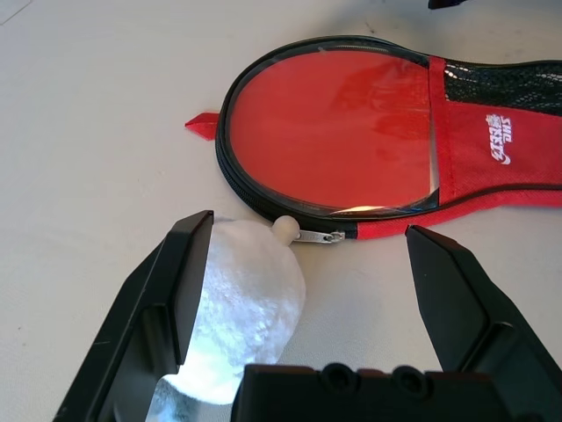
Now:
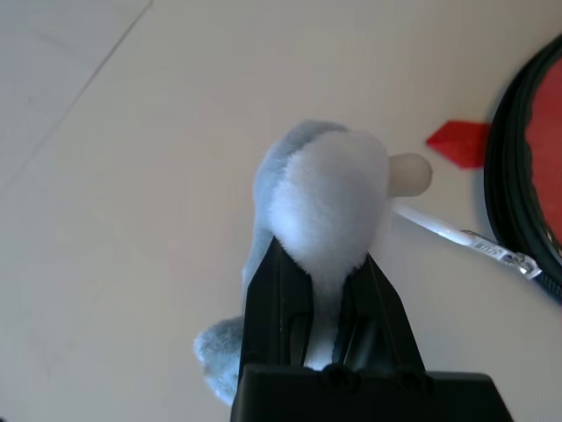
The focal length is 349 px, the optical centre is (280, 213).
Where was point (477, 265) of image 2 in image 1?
[203, 201]
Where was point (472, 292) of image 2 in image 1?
hidden
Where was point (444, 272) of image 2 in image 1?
[183, 208]
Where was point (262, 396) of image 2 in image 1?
on the gripper
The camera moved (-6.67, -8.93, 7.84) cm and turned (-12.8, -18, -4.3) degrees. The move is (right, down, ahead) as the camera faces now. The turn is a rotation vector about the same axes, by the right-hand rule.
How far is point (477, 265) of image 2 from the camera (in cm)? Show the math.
Match in image 1: (203, 201)
Lens distortion: small
With the camera's turn undone = (203, 201) rotated by (12.8, 18, 4.3) degrees = (318, 120)
Disparity in x = 318 - 477 = -159 px
Pixels from centre = 318 - 280 = 38 px
Depth = (focal length * move right - pixels from centre * move ahead) / disparity = (349 * (-6.67) - 38 * 7.84) / (-159) = (-2327.83 - 297.92) / (-159) = -2625.75 / (-159) = 16.5 cm
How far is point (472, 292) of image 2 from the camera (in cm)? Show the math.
Match in image 1: hidden, so can't triangulate
Depth by eye: about 16.2 cm
